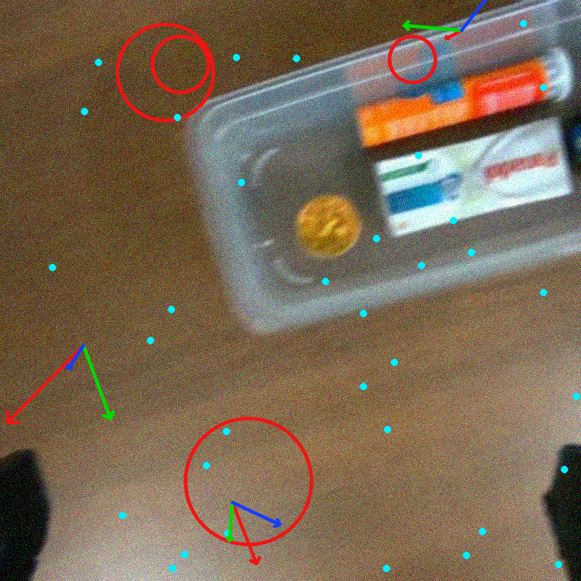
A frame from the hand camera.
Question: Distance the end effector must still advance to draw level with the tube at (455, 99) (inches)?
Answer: 11.6 in ahead.

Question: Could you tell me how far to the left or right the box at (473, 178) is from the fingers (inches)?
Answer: Around 4.4 in to the right.

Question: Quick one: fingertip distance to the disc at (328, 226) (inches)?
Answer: Around 9.9 in to the disc at (328, 226).

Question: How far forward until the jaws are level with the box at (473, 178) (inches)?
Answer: The box at (473, 178) is 10.7 in ahead.

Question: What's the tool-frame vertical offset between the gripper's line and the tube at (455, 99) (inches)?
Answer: Looks like 1.4 in up.

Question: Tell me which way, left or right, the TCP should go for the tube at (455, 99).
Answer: Right!

